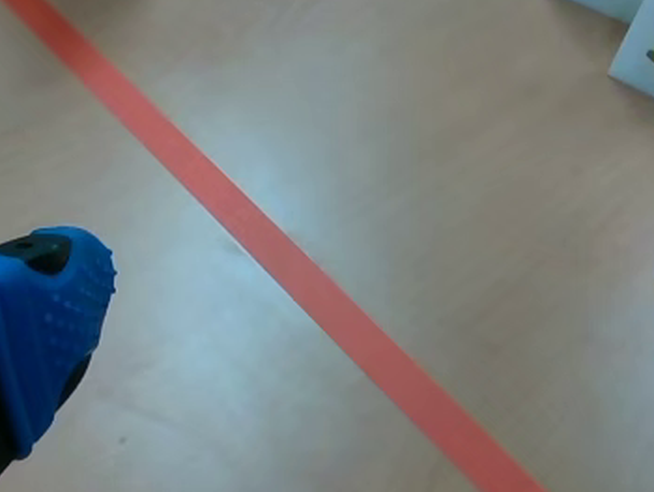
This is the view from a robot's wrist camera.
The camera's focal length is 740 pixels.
Measure point x=105, y=371 to point x=503, y=210, straight line. [mm] A rough figure will do. -> 196 millimetres
Point x=228, y=434 is how far from the camera? [mm] A rough figure will do. -> 282 millimetres
Point x=539, y=130 vs point x=383, y=345: is the first one nearer the camera? (Y/N) -> N
